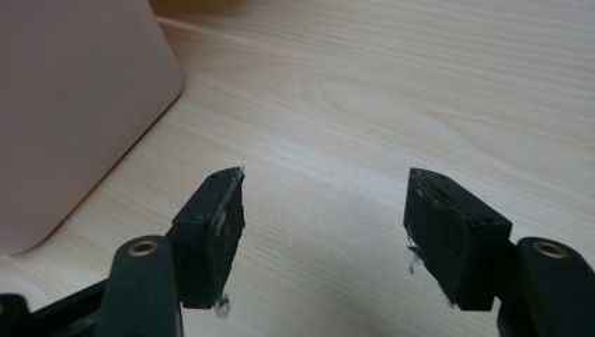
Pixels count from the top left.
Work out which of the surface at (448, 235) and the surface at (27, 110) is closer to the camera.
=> The surface at (448, 235).
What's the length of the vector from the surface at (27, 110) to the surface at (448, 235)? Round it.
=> 0.17 meters.
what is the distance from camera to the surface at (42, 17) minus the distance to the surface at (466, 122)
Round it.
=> -0.06 meters.
